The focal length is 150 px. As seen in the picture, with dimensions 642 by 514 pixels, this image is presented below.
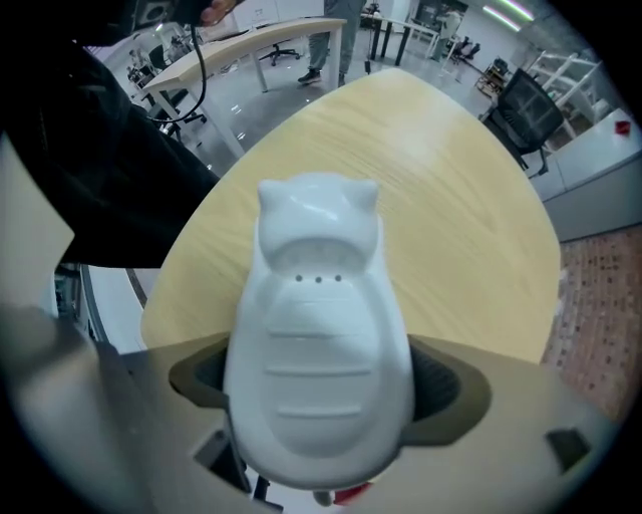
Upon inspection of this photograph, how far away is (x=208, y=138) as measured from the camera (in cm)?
95.7

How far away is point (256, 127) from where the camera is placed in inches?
39.11

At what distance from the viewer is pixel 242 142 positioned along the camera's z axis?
3.255ft

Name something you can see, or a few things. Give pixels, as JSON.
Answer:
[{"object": "tabletop", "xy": [451, 202]}]
